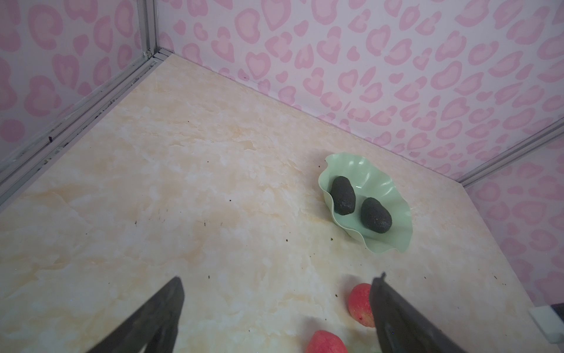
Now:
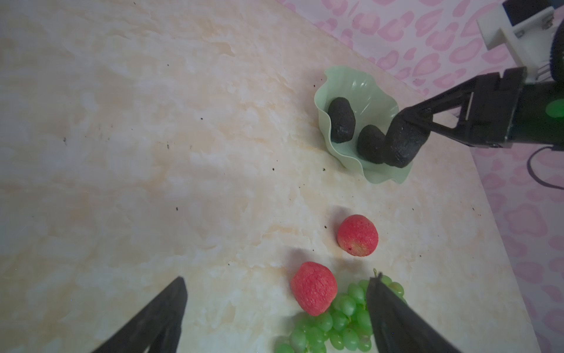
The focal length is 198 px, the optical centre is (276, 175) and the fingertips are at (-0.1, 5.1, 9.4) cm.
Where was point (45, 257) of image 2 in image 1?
[112, 317]
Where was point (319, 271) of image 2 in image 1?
[330, 339]
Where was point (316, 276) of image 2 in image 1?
[328, 345]
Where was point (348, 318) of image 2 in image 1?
out of view
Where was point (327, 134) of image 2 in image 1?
[331, 209]
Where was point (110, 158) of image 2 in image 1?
[163, 236]
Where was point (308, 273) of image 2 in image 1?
[320, 342]
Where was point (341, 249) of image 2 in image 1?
[353, 319]
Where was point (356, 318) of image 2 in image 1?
out of view
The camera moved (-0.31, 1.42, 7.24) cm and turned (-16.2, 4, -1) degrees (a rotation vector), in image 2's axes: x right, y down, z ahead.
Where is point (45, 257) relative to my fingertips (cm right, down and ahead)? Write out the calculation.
In image 1: (112, 317)
Lens distortion: small
Corrected for the turn = (112, 317) rotated by (16.2, -4, 1) degrees = (112, 248)
Parallax in x = 112 − 45 = 67 px
Pixels from centre = 112 − 276 = -164 px
Depth = (focal length × move right − pixels from centre × move ahead) / parallax = (198 × (-0.31) − (-164) × 7.24) / 67 = (-61.38 − (-1187.36)) / 67 = 1125.98 / 67 = 16.8 cm
Right of the camera ≈ -19.7 cm
Down from the camera ≈ 6.5 cm
From the fingertips = (right, down, depth) − fingertips = (-19.7, 6.5, 16.8) − (-0.1, 5.1, 9.4) = (-19.6, 1.4, 7.4) cm
Between the fingers? no
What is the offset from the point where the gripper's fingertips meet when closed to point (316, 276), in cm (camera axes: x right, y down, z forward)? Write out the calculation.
In image 1: (328, 345)
Lens distortion: small
Corrected for the turn = (328, 345) rotated by (16.2, -4, 1) degrees = (304, 264)
Parallax in x = 304 − 316 = -12 px
Pixels from centre = 304 − 276 = 28 px
Depth = (focal length × move right − pixels from centre × move ahead) / parallax = (198 × (-0.31) − 28 × 7.24) / (-12) = (-61.38 − 202.72) / (-12) = -264.1 / (-12) = 22.0 cm
Right of the camera ≈ 4.5 cm
Down from the camera ≈ 10.5 cm
From the fingertips = (right, down, depth) − fingertips = (4.5, 10.5, 22.0) − (-0.1, 5.1, 9.4) = (4.6, 5.4, 12.6) cm
Between the fingers? no
